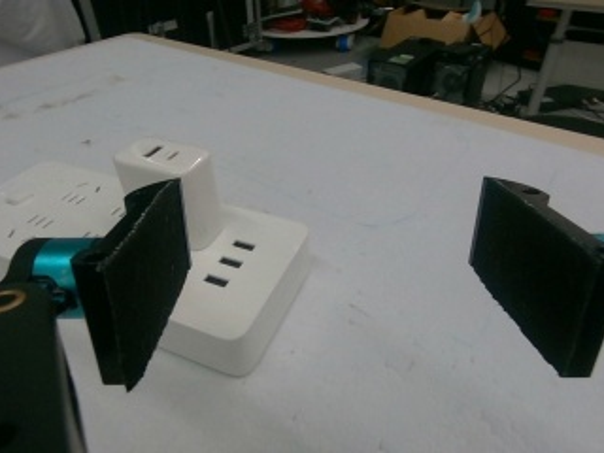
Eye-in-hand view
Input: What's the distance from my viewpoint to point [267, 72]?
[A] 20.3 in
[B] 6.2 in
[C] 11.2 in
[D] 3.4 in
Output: [A] 20.3 in
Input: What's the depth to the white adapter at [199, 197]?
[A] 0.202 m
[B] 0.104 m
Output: [A] 0.202 m
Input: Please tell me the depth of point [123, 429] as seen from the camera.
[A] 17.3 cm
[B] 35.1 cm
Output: [A] 17.3 cm
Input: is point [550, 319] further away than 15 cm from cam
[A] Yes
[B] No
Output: [B] No
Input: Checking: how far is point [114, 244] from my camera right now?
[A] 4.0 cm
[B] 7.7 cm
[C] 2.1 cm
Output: [B] 7.7 cm
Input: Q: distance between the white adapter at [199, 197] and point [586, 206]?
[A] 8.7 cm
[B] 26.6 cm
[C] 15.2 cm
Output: [B] 26.6 cm
